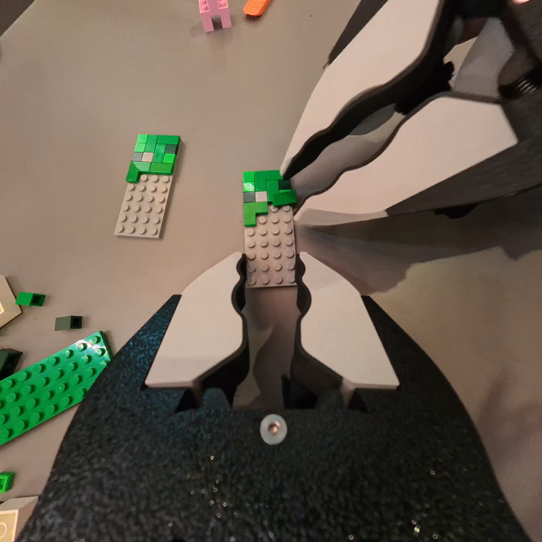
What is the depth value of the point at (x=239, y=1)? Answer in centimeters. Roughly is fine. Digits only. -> 21
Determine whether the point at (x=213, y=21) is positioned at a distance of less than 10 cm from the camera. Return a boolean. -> false
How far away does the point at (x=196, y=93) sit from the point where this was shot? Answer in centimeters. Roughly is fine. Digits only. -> 19
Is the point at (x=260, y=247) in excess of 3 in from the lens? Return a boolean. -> true
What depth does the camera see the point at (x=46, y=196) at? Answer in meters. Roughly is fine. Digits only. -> 0.17
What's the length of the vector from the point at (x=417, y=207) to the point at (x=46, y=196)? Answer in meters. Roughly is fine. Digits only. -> 0.24
